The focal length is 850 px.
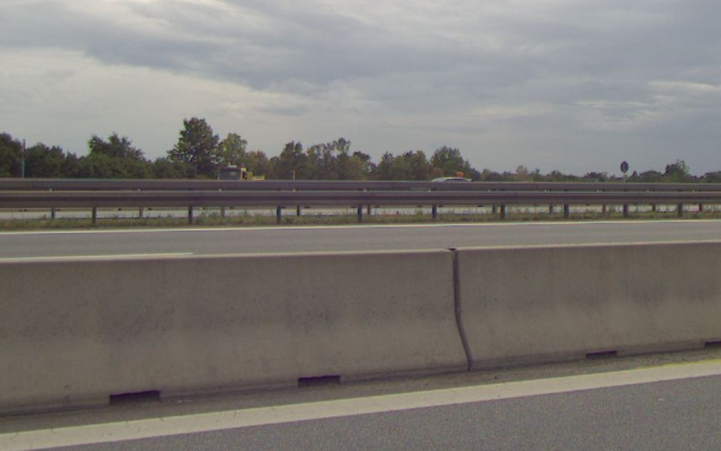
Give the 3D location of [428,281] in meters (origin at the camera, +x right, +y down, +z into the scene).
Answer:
(0.49, 0.38, 6.19)

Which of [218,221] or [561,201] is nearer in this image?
[218,221]

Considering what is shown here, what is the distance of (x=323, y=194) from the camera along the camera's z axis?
62.6 feet

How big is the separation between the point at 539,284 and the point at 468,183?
17994 millimetres

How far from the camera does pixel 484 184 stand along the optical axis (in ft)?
80.7

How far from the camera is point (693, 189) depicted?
24.1 m

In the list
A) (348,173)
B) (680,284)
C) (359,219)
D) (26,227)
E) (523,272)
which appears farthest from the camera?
(348,173)

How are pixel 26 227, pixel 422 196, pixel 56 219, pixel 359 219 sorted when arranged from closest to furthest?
pixel 26 227 < pixel 56 219 < pixel 359 219 < pixel 422 196

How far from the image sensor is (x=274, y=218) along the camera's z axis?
1862cm

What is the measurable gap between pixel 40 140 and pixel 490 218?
50.7m

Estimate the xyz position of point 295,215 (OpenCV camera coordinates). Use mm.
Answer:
(-1463, -227, 19188)

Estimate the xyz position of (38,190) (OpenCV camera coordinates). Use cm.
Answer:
(-629, -66, 1647)

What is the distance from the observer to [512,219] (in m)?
19.3

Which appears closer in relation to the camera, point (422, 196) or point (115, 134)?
point (422, 196)

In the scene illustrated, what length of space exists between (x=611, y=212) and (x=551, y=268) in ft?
54.0

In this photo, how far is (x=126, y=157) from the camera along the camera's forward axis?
69.7 metres

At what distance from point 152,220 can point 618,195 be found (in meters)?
12.4

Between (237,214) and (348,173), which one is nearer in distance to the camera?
(237,214)

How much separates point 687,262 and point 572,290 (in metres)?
1.20

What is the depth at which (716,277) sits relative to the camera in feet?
24.2

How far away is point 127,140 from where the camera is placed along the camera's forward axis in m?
75.9

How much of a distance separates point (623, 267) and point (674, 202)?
727 inches

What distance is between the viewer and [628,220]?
19650 mm
